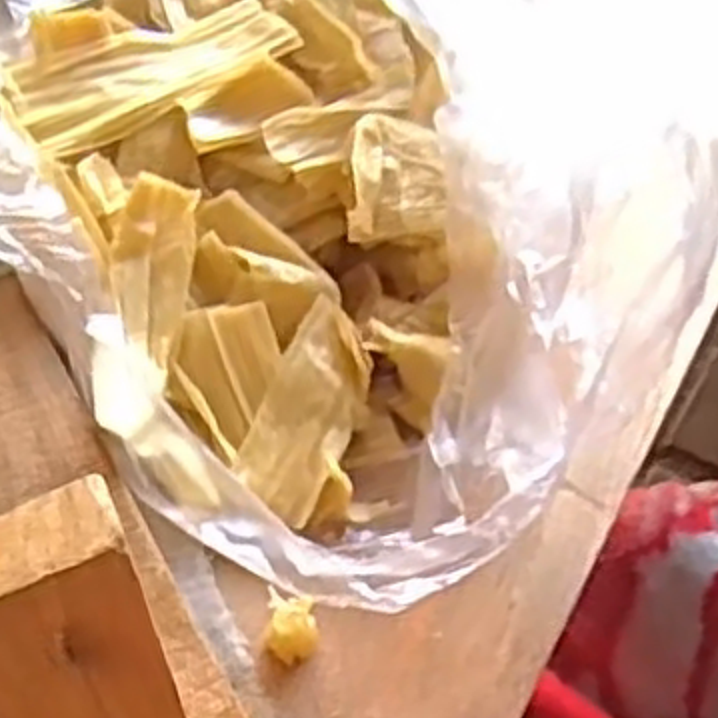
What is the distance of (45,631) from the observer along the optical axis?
0.25 m

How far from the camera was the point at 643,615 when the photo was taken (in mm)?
769

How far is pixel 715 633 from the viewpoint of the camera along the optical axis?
2.435 feet

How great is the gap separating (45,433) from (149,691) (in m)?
0.11

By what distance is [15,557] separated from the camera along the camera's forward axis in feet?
0.78

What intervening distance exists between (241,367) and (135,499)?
57 millimetres

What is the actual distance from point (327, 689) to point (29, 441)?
0.12 m

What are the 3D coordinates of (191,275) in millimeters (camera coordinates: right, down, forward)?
(-54, -27, 399)

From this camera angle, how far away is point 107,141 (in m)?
0.42

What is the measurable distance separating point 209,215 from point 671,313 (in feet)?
0.49

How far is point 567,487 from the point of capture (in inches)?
16.04

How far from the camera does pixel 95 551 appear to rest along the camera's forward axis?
0.777ft

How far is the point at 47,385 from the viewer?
384 millimetres

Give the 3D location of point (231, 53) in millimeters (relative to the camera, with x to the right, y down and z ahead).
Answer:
(-44, -103, 434)

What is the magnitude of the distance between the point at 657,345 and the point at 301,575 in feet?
0.40

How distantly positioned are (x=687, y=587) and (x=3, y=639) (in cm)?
57.9

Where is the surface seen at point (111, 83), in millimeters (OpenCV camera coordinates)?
(-85, -94, 432)

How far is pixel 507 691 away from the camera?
0.36 meters
